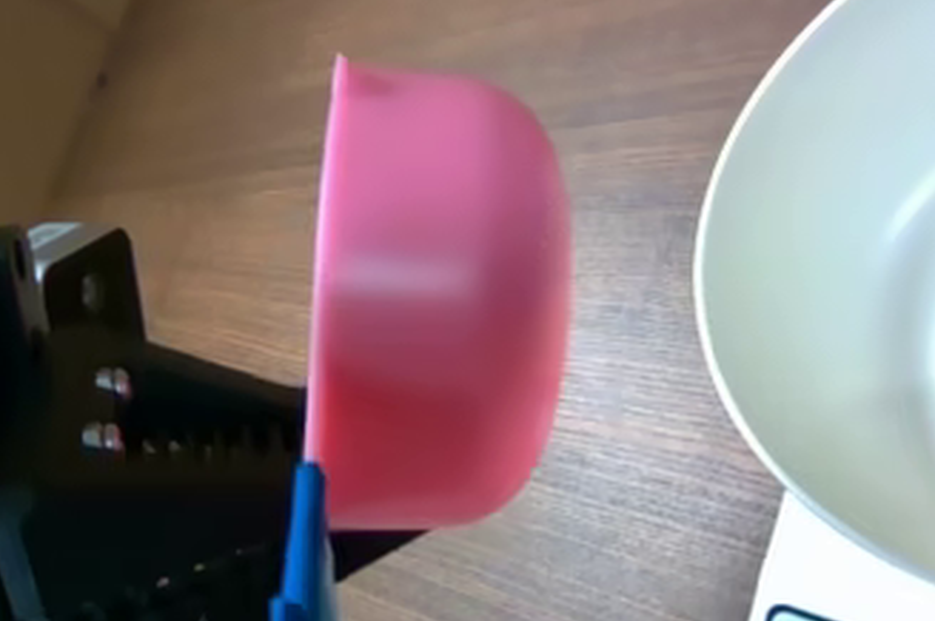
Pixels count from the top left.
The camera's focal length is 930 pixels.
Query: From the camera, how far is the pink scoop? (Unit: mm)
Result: 121 mm
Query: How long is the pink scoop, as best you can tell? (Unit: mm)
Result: 65 mm
